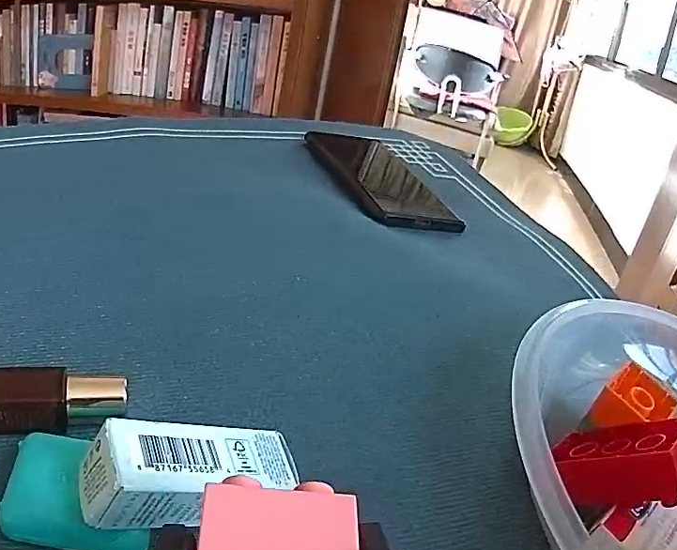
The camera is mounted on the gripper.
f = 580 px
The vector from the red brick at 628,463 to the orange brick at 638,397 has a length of 0.052 m.
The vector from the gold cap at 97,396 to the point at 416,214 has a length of 0.268 m.
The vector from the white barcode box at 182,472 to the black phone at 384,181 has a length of 0.329 m.
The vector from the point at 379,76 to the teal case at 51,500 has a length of 1.191 m.
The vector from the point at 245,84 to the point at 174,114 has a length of 0.156 m.
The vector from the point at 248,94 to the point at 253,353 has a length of 0.960 m.
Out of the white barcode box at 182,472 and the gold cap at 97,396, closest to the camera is the white barcode box.
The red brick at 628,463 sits 0.177 m from the camera.
